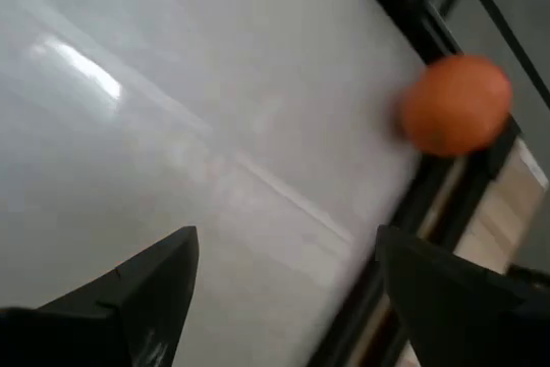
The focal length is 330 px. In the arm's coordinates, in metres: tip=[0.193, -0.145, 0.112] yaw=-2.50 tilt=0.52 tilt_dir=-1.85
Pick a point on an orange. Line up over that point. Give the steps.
Orange: pixel (454, 107)
Spot straight below the gripper: (198, 203)
Error right in the image ≈ 0.167 m
Error up in the image ≈ 0.067 m
Image right, in the arm's axes = (cos(yaw), sin(yaw)) = (cos(-2.50), sin(-2.50)) = (-0.801, -0.598)
Image up, in the arm's axes = (-sin(yaw), cos(yaw)) = (0.598, -0.801)
Move = error right · image right + error up · image up = 0.167 · (-0.801, -0.598) + 0.067 · (0.598, -0.801) = (-0.094, -0.154) m
Goal = tip + move = (0.193, -0.145) + (-0.094, -0.154) = (0.099, -0.299) m
Length of the move = √((-0.094)² + (-0.154)²) = 0.180 m
Lined up already (within 0.02 m)? 0.180 ≥ 0.02, so no
